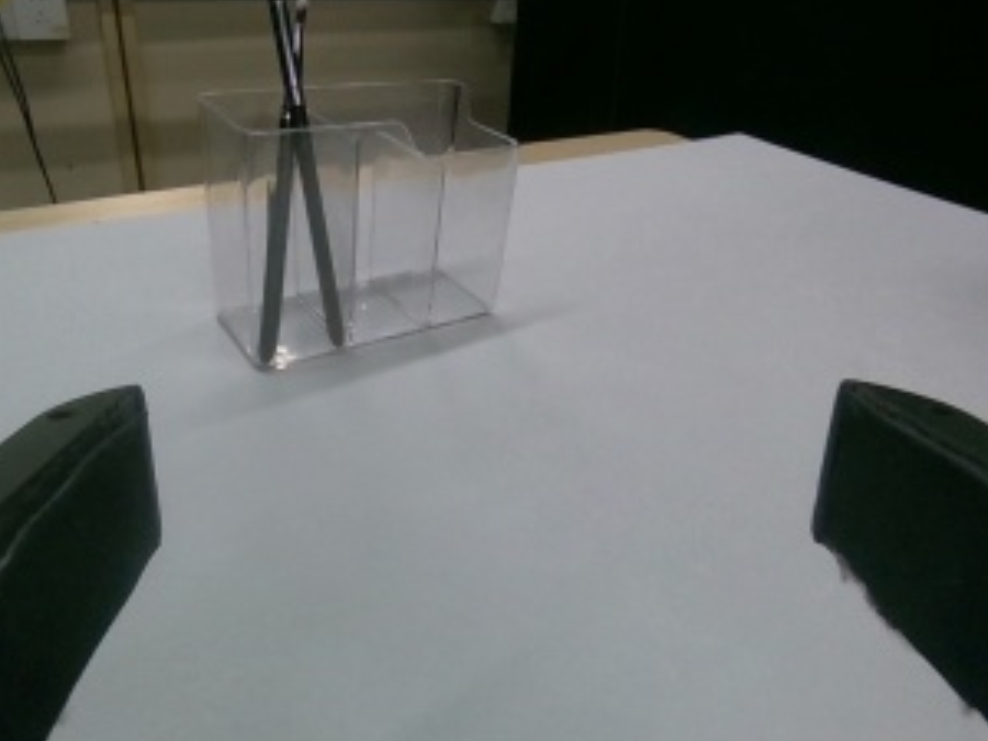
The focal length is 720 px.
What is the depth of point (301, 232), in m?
0.276
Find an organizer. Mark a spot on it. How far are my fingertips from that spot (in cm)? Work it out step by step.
Where the fingertips would meet: pixel (477, 412), depth ≈ 11.4 cm
Organizer: pixel (393, 268), depth ≈ 30.8 cm
Ahead = object depth - fingertip depth = 30.8 - 11.4 = 19.4 cm
Right of the fingertips ≈ -2.0 cm
Down from the fingertips ≈ -4.9 cm
Straight-line distance = √(ahead² + right² + down²) = √(19.4² + (-2.0)² + (-4.9)²) = 20.1 cm
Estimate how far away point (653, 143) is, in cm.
73.8
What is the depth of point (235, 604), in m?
0.206
